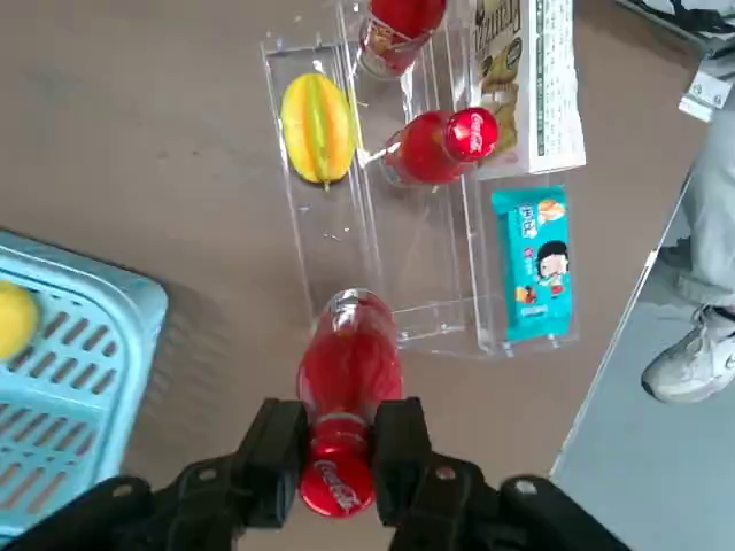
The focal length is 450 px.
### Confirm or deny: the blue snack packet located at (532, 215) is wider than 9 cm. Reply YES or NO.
NO

